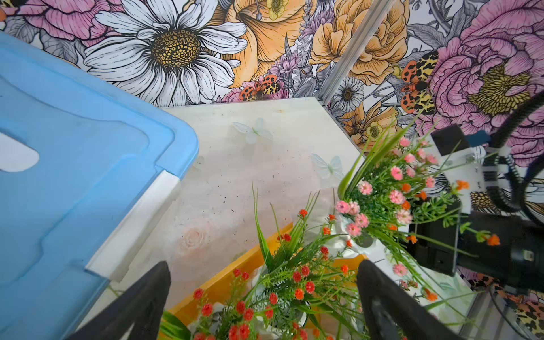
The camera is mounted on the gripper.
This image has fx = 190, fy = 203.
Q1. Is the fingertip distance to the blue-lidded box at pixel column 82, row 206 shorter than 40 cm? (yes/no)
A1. Yes.

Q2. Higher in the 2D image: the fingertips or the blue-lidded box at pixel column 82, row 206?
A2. The blue-lidded box at pixel column 82, row 206.

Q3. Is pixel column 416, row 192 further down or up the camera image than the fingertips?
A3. Up.

